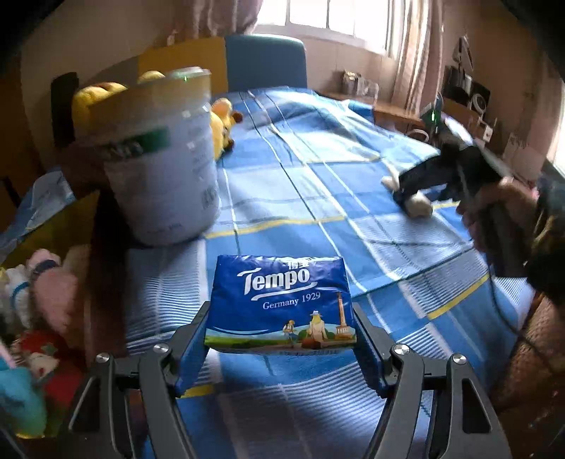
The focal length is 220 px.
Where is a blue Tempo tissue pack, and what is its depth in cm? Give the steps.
Location: (281, 300)
Edges: (210, 303), (351, 303)
Span in the image = 351 - 210 = 141 px
Real span: about 6.7 cm
Depth = focal length * real span / span in the image = 220 * 6.7 / 141 = 10.5 cm
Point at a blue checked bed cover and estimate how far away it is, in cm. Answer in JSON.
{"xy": [311, 184], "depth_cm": 30.7}
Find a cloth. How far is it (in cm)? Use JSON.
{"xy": [400, 247], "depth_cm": 22.3}
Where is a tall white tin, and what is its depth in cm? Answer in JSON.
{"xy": [162, 166], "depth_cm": 15.3}
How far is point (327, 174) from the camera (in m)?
0.330
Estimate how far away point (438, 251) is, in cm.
21.9
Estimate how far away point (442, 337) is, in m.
0.139
